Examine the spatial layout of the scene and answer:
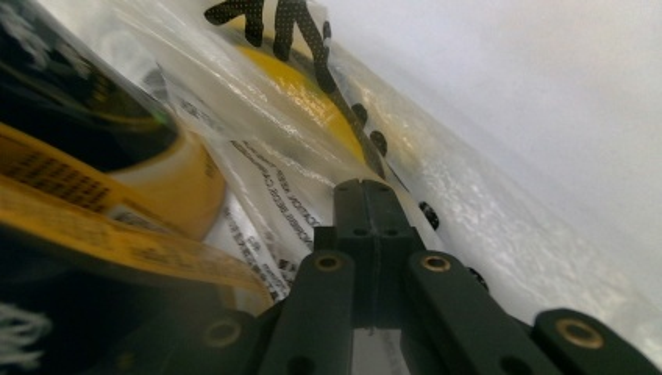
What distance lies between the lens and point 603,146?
115 mm

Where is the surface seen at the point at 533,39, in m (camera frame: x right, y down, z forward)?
(0.084, -0.061, 0.139)

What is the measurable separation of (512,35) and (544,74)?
0.024 m

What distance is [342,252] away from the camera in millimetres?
79

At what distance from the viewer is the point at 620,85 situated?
12.3 centimetres

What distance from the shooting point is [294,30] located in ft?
0.409

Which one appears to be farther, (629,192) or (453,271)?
(629,192)

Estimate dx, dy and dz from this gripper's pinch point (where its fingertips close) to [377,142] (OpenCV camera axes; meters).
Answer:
(0.008, -0.022, 0.009)

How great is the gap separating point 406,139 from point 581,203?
60 millimetres

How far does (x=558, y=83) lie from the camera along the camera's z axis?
5.06 inches

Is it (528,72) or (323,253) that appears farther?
(528,72)

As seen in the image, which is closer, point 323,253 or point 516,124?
point 323,253

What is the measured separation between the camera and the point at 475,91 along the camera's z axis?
0.135 meters

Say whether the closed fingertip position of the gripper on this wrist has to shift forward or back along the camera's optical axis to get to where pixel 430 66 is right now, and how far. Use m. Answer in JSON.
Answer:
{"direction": "forward", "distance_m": 0.032}

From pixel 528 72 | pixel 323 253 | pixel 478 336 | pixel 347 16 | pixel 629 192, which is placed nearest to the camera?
pixel 478 336

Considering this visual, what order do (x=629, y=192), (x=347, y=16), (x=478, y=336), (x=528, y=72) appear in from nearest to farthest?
(x=478, y=336)
(x=629, y=192)
(x=528, y=72)
(x=347, y=16)

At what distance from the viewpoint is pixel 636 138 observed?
0.114 meters

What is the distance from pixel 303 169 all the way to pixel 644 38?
0.453 feet

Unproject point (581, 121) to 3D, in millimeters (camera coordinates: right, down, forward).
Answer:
(90, -24, 120)

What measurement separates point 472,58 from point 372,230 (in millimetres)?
101

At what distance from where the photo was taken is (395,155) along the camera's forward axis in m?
0.120

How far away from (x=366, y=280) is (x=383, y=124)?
6.5 centimetres

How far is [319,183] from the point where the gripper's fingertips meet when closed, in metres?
0.015

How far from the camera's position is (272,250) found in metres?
0.100

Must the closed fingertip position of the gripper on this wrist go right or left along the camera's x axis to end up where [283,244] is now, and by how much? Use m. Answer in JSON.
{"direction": "left", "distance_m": 0.023}

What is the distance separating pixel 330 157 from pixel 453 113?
5.3 centimetres

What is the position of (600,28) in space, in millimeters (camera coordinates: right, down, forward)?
(108, -63, 134)
